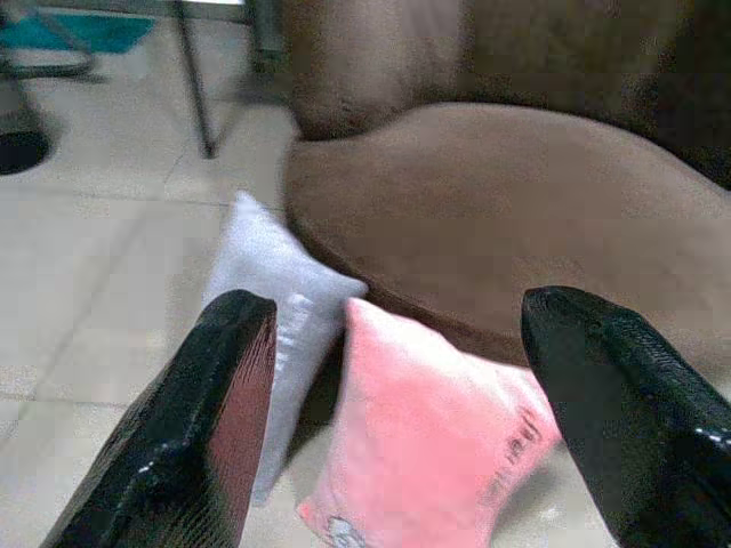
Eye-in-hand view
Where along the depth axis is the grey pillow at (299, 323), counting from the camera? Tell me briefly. Roughly 56.8cm from the viewpoint.
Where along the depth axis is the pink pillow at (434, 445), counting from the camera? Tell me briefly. Roughly 48.5cm from the viewpoint.
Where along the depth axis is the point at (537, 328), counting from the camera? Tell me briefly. Roughly 9.7cm from the viewpoint.
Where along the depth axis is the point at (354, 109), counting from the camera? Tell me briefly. Roughly 68.1cm from the viewpoint.
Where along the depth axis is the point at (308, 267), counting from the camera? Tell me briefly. Roughly 56.9cm from the viewpoint.
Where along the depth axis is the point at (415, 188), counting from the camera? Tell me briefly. Roughly 60.1cm from the viewpoint.
